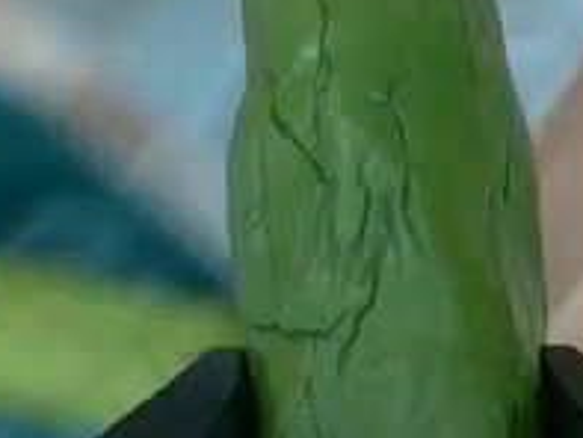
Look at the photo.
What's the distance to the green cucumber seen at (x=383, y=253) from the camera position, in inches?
approximately 3.7 inches
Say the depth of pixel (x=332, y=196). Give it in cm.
approximately 9.8 centimeters
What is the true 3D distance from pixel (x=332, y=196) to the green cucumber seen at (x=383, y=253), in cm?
approximately 0.8 centimeters
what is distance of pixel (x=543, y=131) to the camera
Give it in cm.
approximately 29.1 centimeters
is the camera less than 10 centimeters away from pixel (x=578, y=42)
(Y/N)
N
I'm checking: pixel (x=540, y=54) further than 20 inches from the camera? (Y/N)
N
